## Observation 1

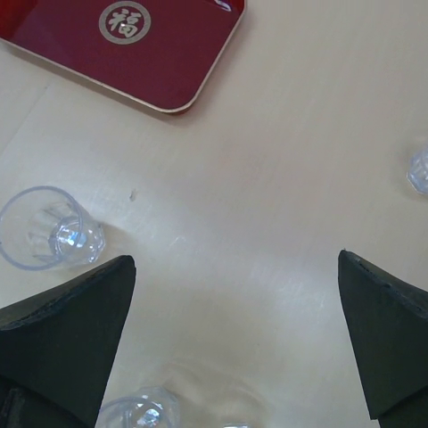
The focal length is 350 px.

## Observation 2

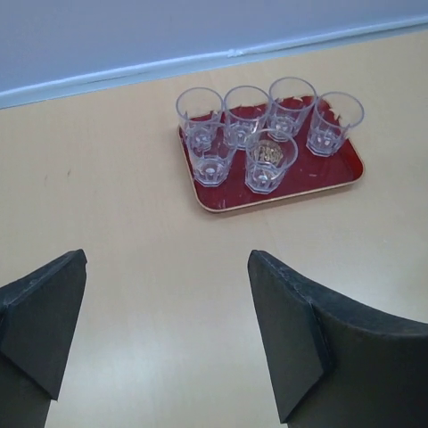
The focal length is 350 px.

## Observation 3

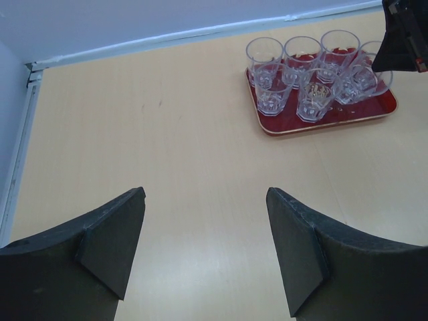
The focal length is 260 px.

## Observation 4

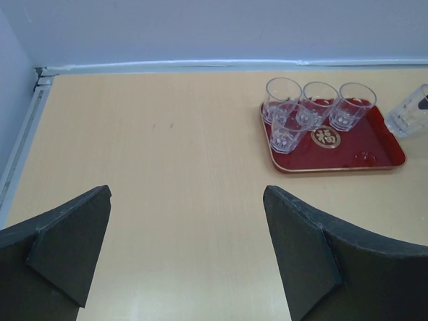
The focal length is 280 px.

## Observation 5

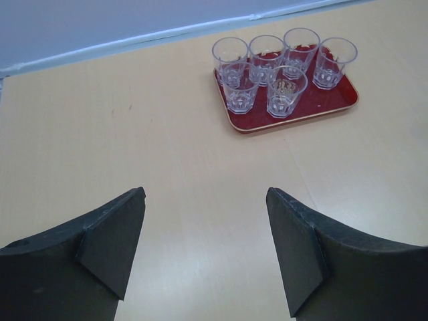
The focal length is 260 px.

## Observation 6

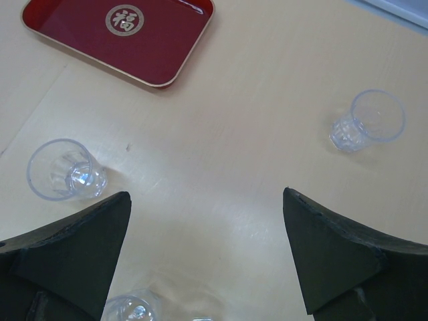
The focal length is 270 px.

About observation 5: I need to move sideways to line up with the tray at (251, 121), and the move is 0.07 metres right.
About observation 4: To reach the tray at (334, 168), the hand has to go right.
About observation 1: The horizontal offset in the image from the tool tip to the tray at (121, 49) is 0.13 metres left.
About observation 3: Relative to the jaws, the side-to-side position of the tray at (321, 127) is 0.18 metres right.
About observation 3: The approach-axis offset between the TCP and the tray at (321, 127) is 0.24 metres.
